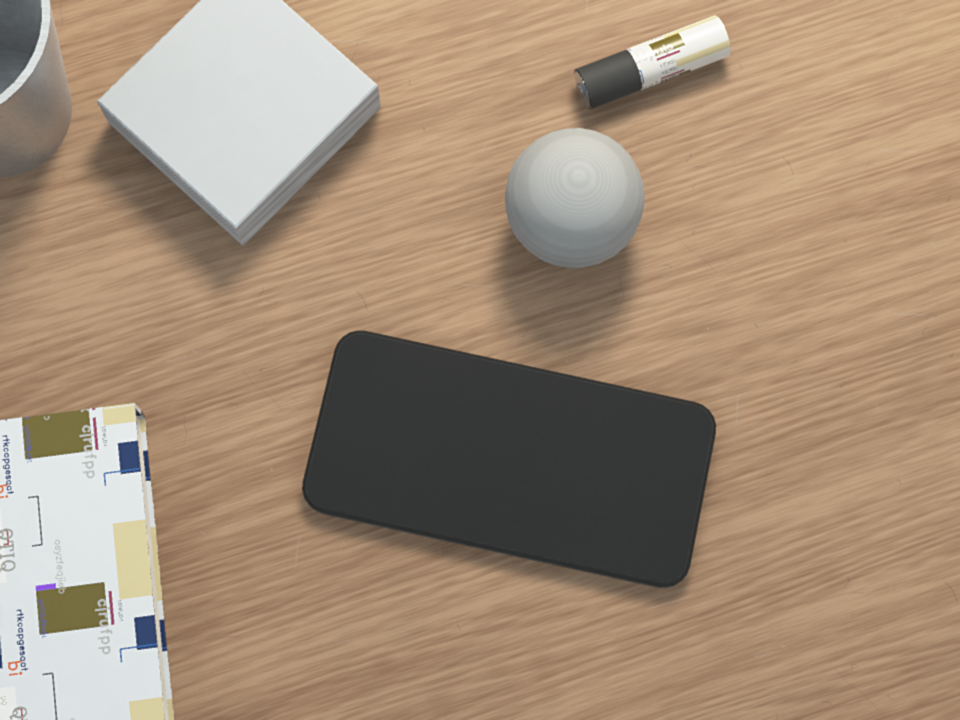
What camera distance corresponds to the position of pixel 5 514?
0.71 m

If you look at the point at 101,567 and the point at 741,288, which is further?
the point at 741,288

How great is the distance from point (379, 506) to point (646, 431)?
0.11m

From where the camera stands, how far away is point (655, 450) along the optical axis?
2.424 ft

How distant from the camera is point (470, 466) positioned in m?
0.74

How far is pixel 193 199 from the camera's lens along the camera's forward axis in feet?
2.51

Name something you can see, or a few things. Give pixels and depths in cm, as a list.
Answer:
- box [241,107]: 74.8 cm
- battery [652,62]: 76.4 cm

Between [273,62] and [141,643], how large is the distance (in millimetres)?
242

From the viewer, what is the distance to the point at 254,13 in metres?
0.76

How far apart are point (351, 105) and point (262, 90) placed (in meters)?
0.04

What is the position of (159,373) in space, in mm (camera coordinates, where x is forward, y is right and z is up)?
(752, -132, -6)

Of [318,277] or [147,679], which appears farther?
[318,277]

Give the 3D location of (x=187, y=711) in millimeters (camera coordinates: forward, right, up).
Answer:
(723, -116, -140)

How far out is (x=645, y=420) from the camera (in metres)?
0.74

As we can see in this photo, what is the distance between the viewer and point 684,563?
2.392ft

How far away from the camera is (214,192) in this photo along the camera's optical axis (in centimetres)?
74.0

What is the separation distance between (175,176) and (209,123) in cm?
2.6
